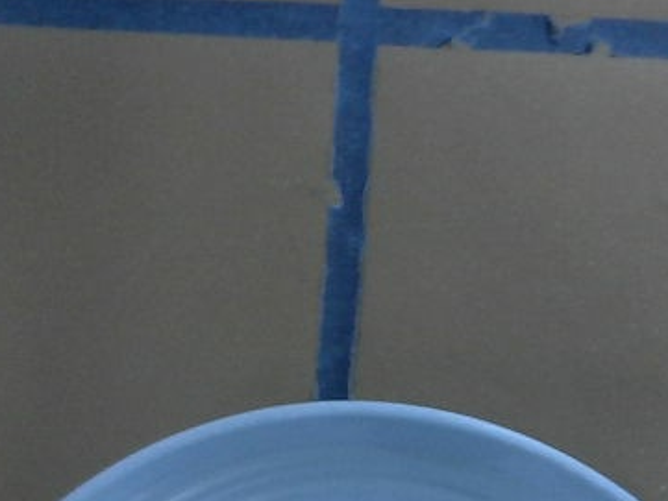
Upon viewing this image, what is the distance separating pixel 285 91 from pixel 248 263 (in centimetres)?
4.4

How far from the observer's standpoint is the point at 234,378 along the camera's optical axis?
0.211m

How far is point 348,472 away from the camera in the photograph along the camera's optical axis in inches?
7.64

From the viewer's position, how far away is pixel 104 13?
8.95 inches

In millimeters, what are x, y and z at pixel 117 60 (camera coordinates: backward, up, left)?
(-225, 47, 53)

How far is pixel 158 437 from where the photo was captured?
0.212 m

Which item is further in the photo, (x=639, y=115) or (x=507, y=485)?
(x=639, y=115)

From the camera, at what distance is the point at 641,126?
20.7 centimetres

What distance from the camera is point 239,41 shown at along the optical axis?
0.728ft

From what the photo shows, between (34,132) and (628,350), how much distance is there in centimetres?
15.7

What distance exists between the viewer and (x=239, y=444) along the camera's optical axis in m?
0.188

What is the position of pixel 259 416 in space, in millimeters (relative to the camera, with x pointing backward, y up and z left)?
(-184, -36, 16)

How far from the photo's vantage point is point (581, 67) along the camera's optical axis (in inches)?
8.29

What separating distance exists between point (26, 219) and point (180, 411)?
6.2 centimetres

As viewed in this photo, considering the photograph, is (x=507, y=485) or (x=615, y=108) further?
(x=615, y=108)

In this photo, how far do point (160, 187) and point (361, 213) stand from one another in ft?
0.166

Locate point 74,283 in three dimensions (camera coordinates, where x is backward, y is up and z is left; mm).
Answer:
(-220, -9, 64)

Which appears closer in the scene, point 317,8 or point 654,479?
point 654,479

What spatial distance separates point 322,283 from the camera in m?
0.212

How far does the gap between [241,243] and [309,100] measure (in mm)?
39

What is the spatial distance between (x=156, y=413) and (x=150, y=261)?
37 mm
